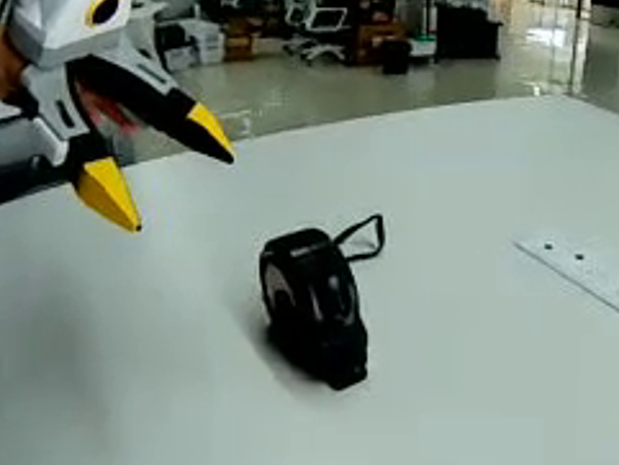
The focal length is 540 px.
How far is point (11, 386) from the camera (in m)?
0.340
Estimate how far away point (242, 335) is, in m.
0.407
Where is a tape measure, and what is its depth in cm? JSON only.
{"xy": [314, 301], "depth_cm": 34.3}
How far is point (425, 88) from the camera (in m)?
3.895
